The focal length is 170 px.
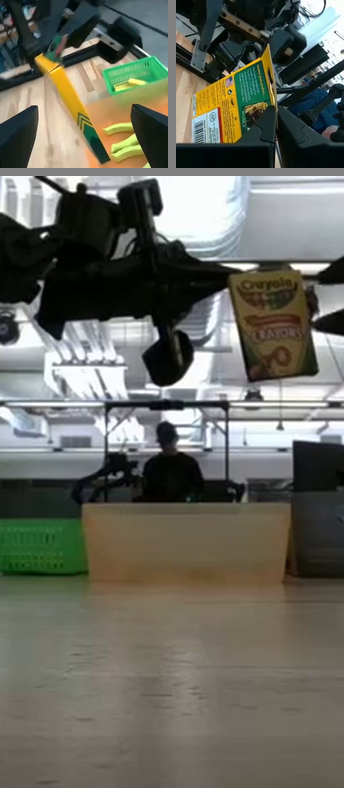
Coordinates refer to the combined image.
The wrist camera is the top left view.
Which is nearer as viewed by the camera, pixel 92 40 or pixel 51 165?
pixel 51 165

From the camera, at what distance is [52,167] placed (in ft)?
1.202

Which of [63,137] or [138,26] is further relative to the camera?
[138,26]

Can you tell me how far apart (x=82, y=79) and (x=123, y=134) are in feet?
0.874

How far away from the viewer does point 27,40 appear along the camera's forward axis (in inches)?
23.27

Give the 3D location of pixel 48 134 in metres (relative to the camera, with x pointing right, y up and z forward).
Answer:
(-0.094, -0.133, 0.441)

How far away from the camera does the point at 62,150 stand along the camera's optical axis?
0.392 meters

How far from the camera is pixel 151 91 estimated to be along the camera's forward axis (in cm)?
40.7

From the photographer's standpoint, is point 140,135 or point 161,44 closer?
point 140,135

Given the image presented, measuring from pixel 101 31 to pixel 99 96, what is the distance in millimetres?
301

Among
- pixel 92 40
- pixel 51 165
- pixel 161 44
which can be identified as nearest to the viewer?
pixel 51 165

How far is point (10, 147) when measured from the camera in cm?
6.7

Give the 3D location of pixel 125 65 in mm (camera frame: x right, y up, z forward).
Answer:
(121, 55, 499)

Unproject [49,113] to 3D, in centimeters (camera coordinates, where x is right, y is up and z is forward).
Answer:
(-10.6, -8.8, 50.7)

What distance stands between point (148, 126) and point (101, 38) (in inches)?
6.17

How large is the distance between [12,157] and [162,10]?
3.505 m

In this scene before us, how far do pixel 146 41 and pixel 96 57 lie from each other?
6.165 feet

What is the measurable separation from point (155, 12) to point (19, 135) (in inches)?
136.14

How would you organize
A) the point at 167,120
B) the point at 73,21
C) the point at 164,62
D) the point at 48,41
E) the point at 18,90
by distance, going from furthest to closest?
1. the point at 164,62
2. the point at 18,90
3. the point at 73,21
4. the point at 48,41
5. the point at 167,120

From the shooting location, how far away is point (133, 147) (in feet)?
1.097

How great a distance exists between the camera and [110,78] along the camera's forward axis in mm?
508

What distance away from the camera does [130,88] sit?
15.84 inches

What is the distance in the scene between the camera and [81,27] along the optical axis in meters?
0.190
